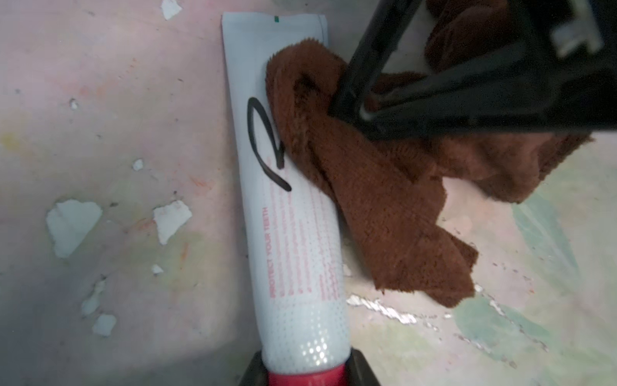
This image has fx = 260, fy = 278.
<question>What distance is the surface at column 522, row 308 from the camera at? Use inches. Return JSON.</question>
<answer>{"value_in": 4.5}</answer>
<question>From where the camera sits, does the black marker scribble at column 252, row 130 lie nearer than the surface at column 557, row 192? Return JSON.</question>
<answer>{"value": true}</answer>
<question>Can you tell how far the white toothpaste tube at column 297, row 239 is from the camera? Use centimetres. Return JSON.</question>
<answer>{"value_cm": 8.8}</answer>
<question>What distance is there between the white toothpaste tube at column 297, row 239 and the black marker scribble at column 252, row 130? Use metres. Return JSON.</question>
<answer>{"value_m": 0.043}</answer>
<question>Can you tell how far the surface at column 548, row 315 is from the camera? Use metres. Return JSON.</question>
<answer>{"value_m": 0.117}</answer>
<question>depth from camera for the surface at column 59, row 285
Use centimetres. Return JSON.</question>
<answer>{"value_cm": 9.1}</answer>
